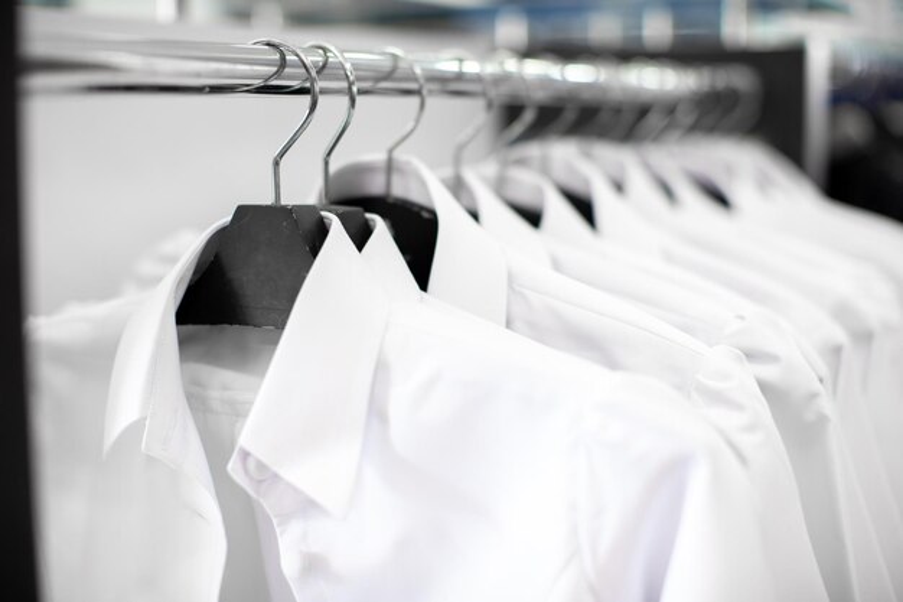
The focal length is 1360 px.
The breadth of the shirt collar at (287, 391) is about 17.2 cm.
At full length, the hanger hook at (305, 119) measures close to 9.0 cm.
